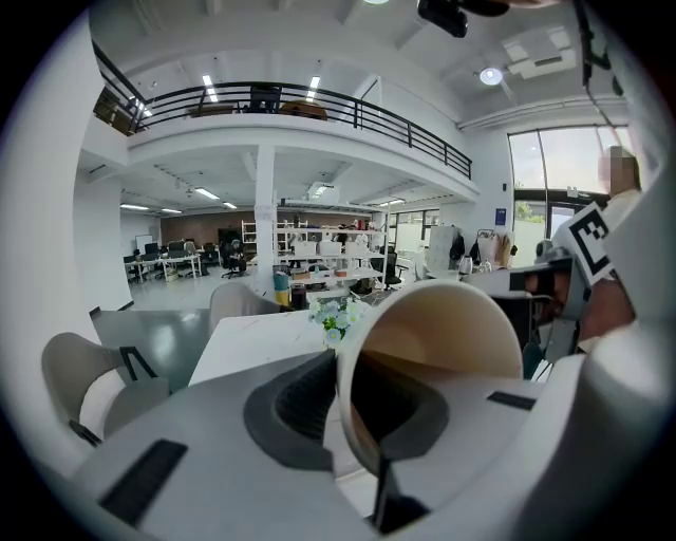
Could you check which is nearer to the camera, point [330, 161] or point [360, 133]?
(A) point [330, 161] (B) point [360, 133]

B

Could you check which is nearer to the camera, point [263, 260] or point [353, 173]?
(A) point [353, 173] (B) point [263, 260]

B

Could you check which is nearer to the camera, point [266, 275] or point [355, 226]?
(A) point [266, 275] (B) point [355, 226]

A

Find the distance between point [252, 246] and the camera.
(A) 2.74 m (B) 6.01 m

B

Distance from point [360, 133] to point [252, 246]?
(A) 5.65 m (B) 3.75 m

A

